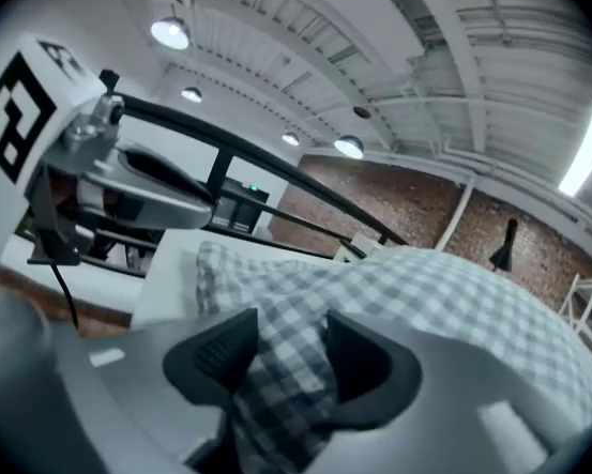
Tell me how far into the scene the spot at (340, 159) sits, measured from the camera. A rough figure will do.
It's roughly 449 cm from the lens.

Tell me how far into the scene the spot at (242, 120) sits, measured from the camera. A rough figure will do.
It's roughly 471 cm from the lens.

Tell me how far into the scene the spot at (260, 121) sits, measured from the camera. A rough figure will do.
It's roughly 497 cm from the lens.

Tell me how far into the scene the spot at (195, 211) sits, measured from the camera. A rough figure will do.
It's roughly 12 cm from the lens.

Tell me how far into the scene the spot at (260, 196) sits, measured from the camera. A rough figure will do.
It's roughly 654 cm from the lens.

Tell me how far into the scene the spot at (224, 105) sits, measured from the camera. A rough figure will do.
It's roughly 419 cm from the lens.

